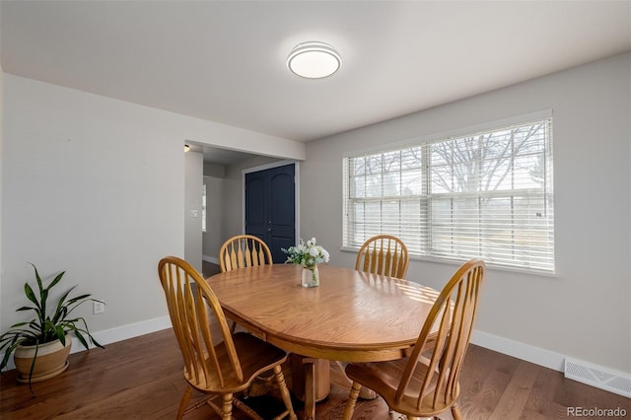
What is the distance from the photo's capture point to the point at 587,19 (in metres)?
1.62

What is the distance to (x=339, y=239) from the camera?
388 centimetres

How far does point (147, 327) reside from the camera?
9.44 feet

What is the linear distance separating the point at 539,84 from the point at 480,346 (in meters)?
2.31

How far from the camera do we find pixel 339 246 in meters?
3.88

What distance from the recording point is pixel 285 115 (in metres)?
3.17

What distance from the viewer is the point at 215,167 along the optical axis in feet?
20.3

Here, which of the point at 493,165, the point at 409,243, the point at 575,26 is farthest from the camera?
the point at 409,243

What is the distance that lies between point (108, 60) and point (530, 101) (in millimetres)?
3297

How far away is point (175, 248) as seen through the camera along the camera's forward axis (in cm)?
309

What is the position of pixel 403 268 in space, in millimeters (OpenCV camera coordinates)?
(729, 485, 2332)

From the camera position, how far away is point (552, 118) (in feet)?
7.39

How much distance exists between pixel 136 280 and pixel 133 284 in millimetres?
43

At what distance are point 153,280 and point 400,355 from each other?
2.74 metres

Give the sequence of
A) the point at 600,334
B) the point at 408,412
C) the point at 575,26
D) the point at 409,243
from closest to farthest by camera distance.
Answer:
the point at 408,412 < the point at 575,26 < the point at 600,334 < the point at 409,243

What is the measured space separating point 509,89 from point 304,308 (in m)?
2.56

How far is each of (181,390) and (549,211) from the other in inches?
121

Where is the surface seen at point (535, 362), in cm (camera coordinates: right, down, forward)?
(178, 123, 228)

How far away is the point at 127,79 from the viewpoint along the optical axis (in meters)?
2.31

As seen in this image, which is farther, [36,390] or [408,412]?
[36,390]

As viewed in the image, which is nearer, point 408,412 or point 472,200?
point 408,412

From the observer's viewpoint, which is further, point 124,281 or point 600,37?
point 124,281

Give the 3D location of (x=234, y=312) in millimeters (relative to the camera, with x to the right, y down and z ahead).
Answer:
(-407, 510, 1411)
